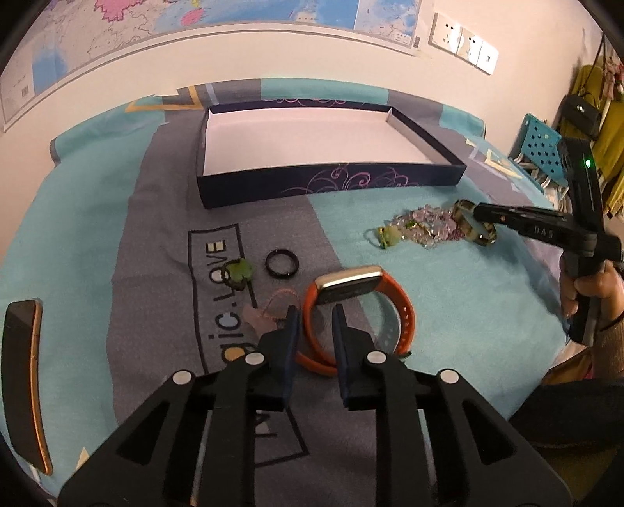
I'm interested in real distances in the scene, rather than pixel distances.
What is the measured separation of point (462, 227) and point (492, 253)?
0.046m

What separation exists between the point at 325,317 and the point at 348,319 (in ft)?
0.047

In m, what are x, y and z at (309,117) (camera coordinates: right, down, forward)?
(-0.007, -0.196, 0.313)

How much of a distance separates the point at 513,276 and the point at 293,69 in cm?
44.7

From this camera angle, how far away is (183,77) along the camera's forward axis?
0.276m

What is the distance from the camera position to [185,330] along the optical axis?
120 mm

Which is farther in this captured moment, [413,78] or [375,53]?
[413,78]

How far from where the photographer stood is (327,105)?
0.315 metres

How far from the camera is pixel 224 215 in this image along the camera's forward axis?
181 millimetres

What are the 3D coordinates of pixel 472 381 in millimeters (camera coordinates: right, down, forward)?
(107, 88, 119)

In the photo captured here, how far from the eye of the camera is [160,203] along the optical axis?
7.05 inches

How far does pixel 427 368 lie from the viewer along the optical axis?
125 mm

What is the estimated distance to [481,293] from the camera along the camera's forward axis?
16.5cm

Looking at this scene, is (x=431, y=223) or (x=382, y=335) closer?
(x=382, y=335)

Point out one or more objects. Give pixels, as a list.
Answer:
- orange watch band (394, 308)

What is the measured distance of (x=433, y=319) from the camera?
14.8 centimetres

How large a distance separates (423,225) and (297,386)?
163 millimetres

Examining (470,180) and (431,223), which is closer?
(431,223)
